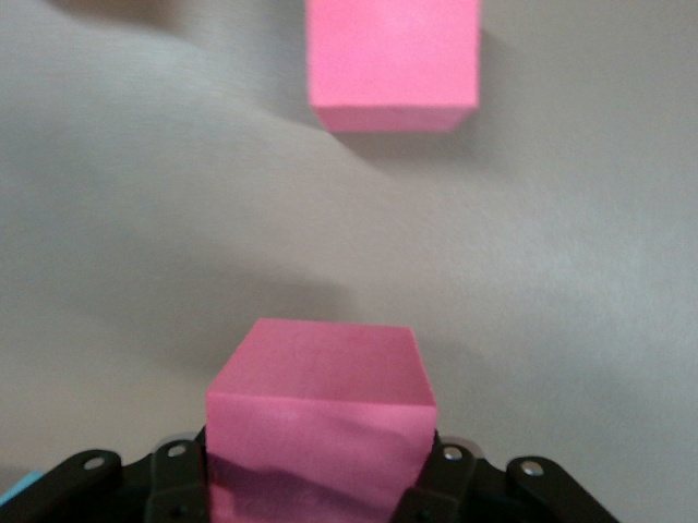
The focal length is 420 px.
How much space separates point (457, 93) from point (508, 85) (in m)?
0.07

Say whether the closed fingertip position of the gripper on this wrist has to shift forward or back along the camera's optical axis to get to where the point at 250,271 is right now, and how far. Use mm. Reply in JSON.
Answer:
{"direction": "forward", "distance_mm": 56}

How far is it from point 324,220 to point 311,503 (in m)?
0.13

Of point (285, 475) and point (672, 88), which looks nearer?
point (285, 475)

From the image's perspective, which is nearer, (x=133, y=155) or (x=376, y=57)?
(x=376, y=57)

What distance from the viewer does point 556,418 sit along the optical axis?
227 mm

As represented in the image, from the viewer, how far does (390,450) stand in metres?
0.11

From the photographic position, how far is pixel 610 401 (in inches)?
8.85

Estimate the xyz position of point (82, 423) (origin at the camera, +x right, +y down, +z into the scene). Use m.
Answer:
(-0.153, 0.089, 0.237)

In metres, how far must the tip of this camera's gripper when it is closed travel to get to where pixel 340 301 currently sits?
0.07

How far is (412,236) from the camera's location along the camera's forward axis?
21.5cm

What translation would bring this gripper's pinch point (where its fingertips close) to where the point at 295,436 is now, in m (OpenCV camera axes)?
(-0.005, -0.017, -0.053)

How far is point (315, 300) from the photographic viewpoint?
22.2cm

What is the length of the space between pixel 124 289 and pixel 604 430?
270mm

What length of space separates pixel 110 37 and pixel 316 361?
0.19m

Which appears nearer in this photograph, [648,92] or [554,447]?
[648,92]

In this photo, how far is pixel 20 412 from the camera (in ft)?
0.78

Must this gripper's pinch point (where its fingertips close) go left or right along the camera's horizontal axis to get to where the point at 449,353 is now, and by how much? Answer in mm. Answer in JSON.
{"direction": "right", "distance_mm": 62}

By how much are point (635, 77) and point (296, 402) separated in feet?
0.71

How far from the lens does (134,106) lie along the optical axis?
0.688 feet

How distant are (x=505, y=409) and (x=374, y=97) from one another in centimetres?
17.5

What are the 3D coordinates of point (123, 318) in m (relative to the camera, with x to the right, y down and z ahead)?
(-0.123, 0.028, 0.227)

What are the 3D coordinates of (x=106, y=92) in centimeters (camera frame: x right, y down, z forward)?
(-12.3, -8.7, 20.9)

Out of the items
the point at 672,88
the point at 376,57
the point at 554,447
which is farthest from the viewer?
the point at 554,447

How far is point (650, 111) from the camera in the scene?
0.663ft

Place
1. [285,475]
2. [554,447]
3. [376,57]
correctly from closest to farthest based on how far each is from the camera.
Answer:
1. [285,475]
2. [376,57]
3. [554,447]

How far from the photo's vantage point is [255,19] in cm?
20.2
